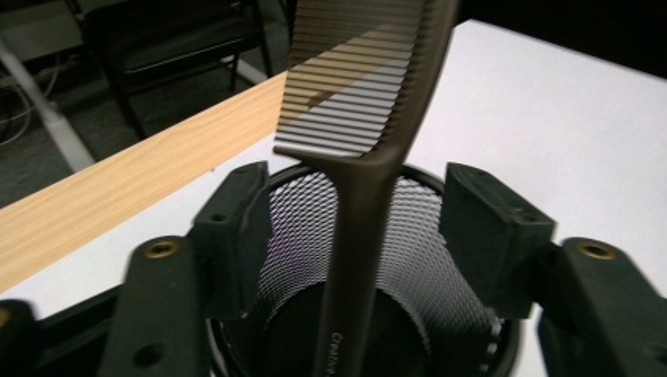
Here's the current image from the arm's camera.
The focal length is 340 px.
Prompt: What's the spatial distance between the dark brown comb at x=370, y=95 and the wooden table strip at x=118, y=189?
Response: roughly 25.6 cm

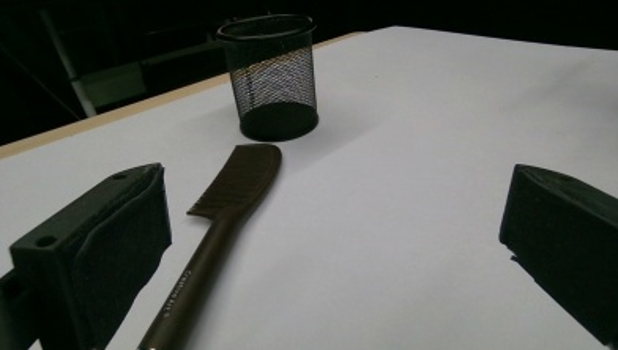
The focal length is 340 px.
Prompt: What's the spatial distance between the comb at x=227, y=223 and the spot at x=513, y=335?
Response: roughly 16.8 cm

